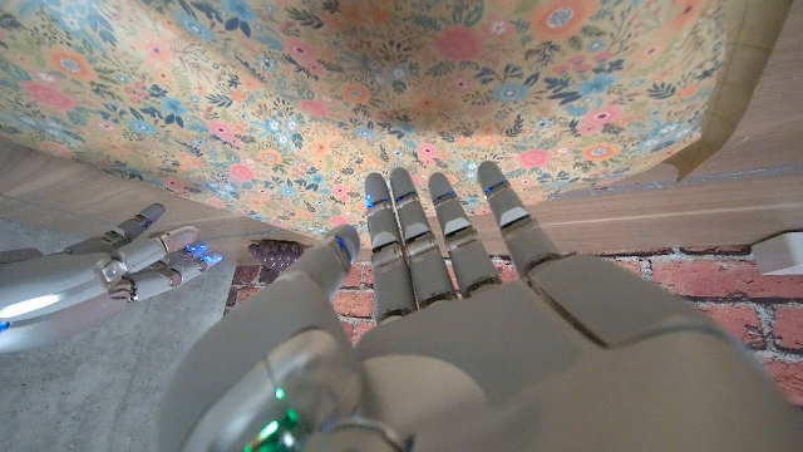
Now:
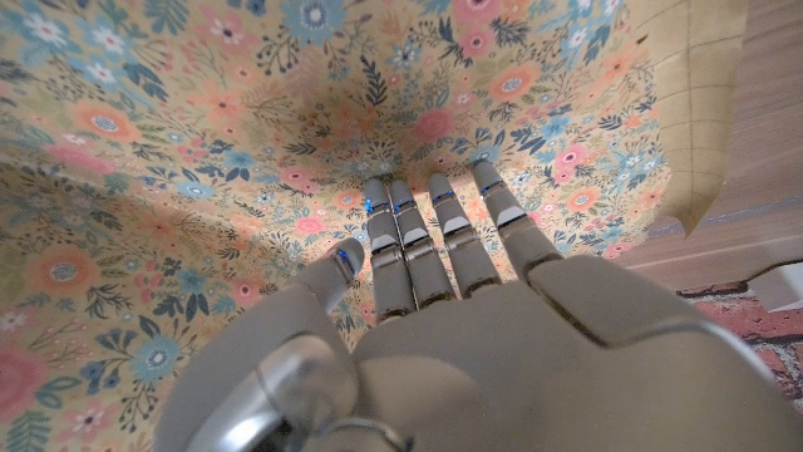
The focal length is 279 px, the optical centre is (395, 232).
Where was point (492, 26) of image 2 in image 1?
out of view
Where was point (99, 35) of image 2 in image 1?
out of view
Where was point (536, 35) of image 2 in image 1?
out of view
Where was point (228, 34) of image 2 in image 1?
out of view
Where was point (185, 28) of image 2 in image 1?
out of view
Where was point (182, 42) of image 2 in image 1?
out of view
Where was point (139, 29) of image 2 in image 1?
out of view
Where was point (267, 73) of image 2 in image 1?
out of view
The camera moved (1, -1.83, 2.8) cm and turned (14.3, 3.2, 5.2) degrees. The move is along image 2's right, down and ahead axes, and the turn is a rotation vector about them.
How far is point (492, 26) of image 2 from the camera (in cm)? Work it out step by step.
In image 1: out of view, so can't triangulate
Estimated depth ≈ 10.2 cm
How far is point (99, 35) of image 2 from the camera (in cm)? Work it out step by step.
In image 1: out of view, so can't triangulate
Estimated depth ≈ 9.0 cm
